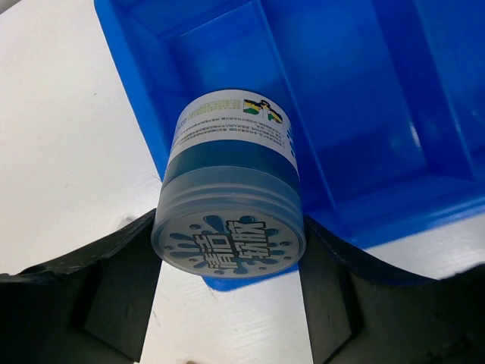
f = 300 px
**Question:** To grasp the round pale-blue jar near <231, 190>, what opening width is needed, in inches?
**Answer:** Somewhere near 2.2 inches.

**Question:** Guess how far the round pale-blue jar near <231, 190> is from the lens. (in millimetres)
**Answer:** The round pale-blue jar near <231, 190> sits about 104 millimetres away.

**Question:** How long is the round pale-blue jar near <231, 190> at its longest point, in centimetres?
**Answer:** around 8.8 centimetres

